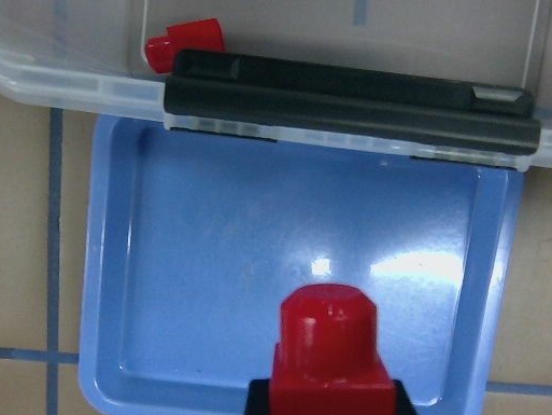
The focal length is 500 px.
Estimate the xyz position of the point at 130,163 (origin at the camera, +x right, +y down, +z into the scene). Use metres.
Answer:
(-0.117, -0.035, 0.407)

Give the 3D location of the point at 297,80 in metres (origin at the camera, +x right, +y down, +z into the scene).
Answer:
(0.010, -0.060, 0.238)

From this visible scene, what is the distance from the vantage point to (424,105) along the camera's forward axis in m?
0.235

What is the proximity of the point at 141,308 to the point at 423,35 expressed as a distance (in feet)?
1.052

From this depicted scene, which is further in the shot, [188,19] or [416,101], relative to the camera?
[188,19]

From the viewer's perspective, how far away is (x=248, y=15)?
1.290ft

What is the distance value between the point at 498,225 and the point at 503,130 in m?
0.179

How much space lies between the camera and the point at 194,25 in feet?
1.192

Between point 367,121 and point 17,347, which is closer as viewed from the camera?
point 367,121

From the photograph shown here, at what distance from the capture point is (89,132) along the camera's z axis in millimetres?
410

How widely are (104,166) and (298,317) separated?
0.294 metres

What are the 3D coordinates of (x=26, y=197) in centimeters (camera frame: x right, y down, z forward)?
(-20.5, -0.8, 41.7)

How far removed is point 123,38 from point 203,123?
0.654 feet

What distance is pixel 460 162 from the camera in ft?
0.808

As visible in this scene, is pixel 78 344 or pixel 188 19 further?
pixel 78 344

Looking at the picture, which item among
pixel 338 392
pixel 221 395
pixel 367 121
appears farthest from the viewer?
pixel 221 395

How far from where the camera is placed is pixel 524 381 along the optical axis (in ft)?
1.401

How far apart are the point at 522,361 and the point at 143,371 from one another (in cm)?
33.1

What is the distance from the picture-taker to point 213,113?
23.6 cm

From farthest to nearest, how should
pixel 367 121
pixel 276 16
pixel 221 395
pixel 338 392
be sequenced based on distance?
1. pixel 221 395
2. pixel 276 16
3. pixel 367 121
4. pixel 338 392

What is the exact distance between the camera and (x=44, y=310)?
1.403 ft

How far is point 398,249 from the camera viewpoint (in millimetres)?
414

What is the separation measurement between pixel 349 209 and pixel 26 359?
0.306 meters
